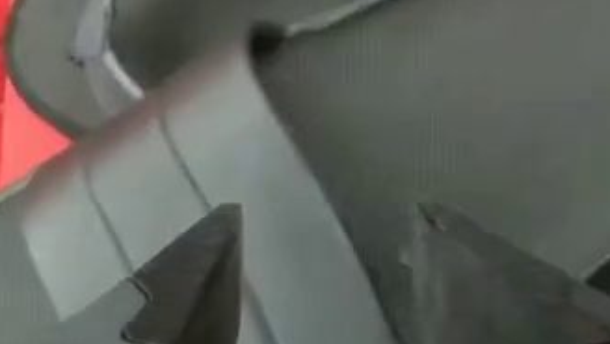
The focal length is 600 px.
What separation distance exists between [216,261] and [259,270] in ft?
0.18

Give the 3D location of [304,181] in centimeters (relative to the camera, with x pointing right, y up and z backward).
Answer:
(0.0, -0.2, -12.9)

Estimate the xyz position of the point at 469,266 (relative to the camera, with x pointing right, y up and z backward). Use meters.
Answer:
(0.022, -0.012, -0.082)

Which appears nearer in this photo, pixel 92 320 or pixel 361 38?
pixel 92 320

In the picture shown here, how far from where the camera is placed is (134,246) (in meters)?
0.14

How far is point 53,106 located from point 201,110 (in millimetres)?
146

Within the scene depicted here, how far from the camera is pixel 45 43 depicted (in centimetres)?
25.1

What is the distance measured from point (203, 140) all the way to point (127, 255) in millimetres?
33

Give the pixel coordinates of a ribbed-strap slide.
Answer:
(413, 160)

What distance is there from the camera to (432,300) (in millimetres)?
96

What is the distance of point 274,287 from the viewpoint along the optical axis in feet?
0.43

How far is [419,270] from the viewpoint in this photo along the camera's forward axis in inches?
4.01

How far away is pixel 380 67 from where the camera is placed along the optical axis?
0.513ft

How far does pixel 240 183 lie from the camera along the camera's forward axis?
0.433 ft

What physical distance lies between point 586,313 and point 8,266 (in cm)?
14.2

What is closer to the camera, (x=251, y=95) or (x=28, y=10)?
(x=251, y=95)

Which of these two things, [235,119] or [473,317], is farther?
[235,119]

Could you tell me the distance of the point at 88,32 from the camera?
0.19m
